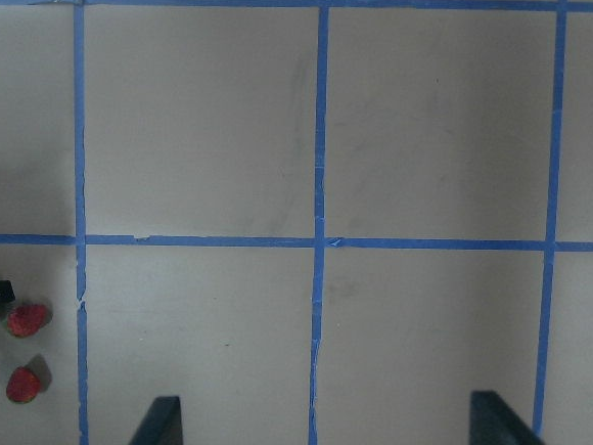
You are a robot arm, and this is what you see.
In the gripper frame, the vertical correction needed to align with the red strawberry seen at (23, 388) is 13 centimetres down.
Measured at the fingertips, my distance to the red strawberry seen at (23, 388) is 42 centimetres.
